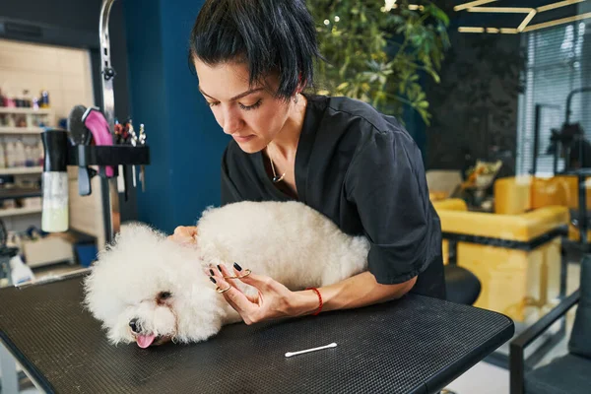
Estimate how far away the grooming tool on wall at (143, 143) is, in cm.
121.6
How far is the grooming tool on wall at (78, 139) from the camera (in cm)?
112.5
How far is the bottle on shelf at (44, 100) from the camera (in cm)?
376.4
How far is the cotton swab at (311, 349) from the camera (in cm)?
73.2
